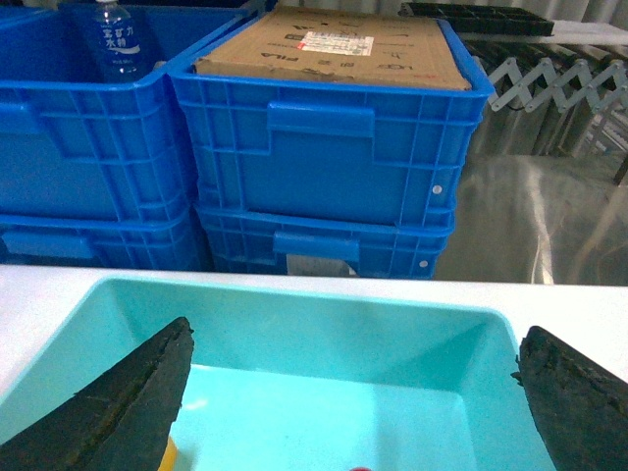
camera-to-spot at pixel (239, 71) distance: 0.406 metres
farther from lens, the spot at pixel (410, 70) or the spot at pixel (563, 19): the spot at pixel (563, 19)
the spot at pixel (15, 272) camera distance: 0.455 metres
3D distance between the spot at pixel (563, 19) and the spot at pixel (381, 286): 1.851 metres
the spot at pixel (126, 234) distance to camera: 0.456 metres
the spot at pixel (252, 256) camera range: 0.514 metres
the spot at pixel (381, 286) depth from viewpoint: 0.448 metres
